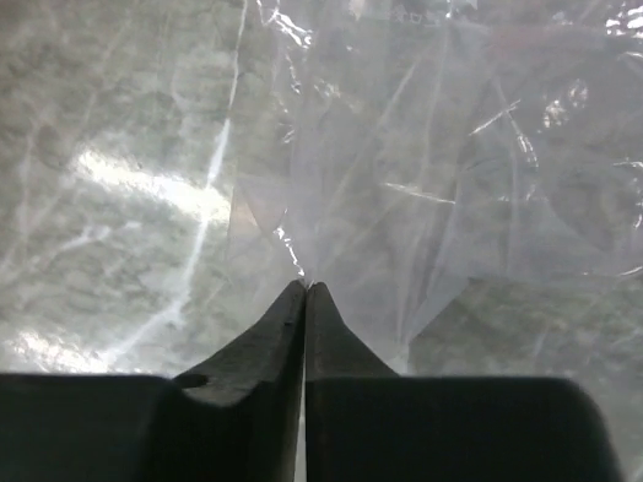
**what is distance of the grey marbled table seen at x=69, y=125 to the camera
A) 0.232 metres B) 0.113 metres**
A

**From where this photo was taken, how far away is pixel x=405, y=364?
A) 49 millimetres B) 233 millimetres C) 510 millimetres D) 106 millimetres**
B

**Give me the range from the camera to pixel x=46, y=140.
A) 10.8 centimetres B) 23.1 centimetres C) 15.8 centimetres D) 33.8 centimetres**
B

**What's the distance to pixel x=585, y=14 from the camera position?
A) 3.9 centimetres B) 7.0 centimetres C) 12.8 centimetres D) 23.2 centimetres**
D

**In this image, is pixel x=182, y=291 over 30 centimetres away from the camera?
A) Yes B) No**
B

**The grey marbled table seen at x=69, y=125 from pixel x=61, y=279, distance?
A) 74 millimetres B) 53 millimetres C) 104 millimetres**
A

